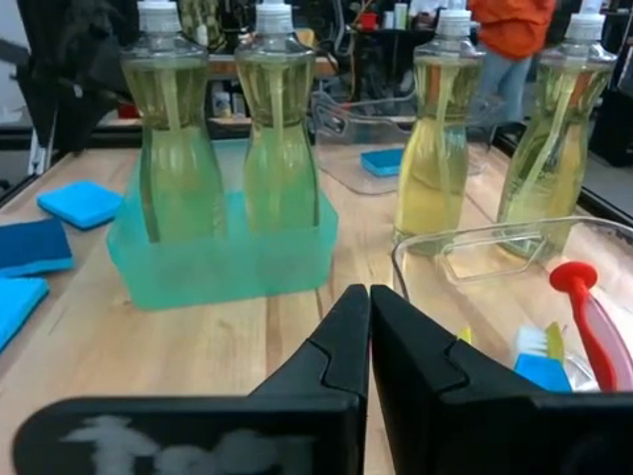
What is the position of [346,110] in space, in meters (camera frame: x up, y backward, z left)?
(0.188, -0.633, -0.044)

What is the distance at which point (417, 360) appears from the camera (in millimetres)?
67

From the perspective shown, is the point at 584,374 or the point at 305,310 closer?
the point at 584,374

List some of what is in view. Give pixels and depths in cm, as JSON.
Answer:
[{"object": "bottles", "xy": [276, 145], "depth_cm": 34.6}]

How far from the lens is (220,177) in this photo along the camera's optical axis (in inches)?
14.64

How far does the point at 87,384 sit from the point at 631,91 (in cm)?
398.4

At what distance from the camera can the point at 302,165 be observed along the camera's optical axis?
0.36 metres

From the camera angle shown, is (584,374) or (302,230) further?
(302,230)

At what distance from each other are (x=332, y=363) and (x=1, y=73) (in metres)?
4.04

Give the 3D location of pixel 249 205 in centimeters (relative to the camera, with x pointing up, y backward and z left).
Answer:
(2.7, -36.9, 5.6)

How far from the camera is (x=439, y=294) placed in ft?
1.25

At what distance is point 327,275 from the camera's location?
1.271 feet

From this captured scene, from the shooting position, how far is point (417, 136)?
0.40m

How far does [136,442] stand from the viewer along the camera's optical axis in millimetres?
37

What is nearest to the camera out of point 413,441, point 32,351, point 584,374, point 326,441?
point 326,441

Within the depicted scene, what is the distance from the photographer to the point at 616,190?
2.77 m

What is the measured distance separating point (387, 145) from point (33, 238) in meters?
0.49

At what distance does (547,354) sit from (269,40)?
0.935 feet
